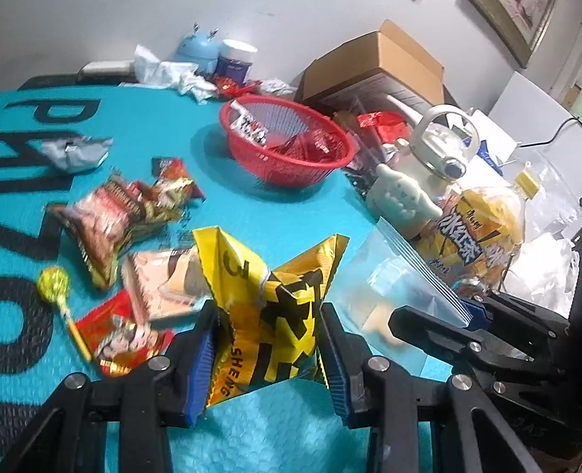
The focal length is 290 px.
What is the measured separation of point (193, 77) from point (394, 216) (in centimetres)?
39.2

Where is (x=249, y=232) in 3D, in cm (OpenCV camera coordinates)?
(-4.1, -0.4, 28.5)

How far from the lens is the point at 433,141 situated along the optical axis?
31.1 cm

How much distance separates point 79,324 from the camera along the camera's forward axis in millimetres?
145

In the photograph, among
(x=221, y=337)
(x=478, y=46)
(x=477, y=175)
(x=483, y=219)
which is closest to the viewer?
(x=221, y=337)

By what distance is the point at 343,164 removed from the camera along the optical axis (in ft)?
1.086

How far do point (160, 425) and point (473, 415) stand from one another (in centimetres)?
8.1

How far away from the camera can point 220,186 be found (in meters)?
0.314

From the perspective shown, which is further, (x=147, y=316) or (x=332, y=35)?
(x=332, y=35)

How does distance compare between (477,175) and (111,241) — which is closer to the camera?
(111,241)

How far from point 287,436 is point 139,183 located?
242 mm

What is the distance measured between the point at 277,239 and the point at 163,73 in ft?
1.227

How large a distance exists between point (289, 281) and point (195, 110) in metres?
0.414

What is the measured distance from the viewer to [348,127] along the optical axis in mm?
496

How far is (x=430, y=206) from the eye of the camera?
317 millimetres

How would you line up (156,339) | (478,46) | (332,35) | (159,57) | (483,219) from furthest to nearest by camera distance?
(478,46) > (332,35) > (159,57) > (483,219) > (156,339)

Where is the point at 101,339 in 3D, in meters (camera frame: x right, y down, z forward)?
(-0.114, 0.064, 0.140)

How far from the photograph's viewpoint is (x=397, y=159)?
0.345 meters

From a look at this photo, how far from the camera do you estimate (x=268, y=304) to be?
8.9 centimetres

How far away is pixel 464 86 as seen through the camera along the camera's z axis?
759 mm

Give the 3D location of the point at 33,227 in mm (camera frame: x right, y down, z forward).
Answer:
(-225, -8, 177)

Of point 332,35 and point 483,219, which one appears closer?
point 483,219

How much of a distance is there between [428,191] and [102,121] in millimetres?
436
